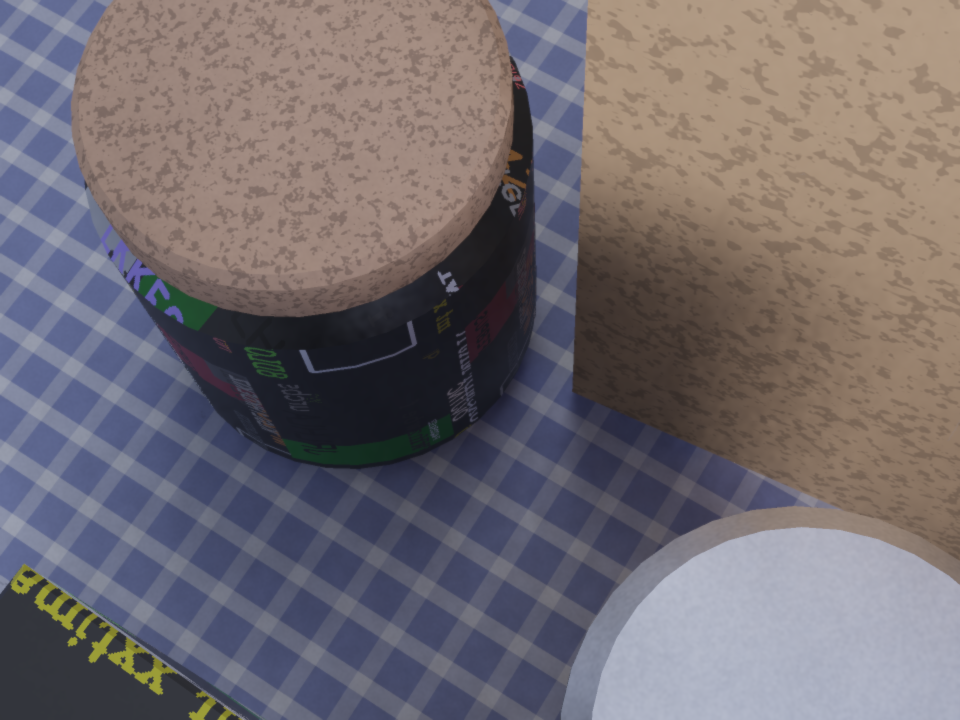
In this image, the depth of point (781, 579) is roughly 183 mm.
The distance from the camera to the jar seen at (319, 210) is 233 mm.
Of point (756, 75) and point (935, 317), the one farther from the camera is point (935, 317).
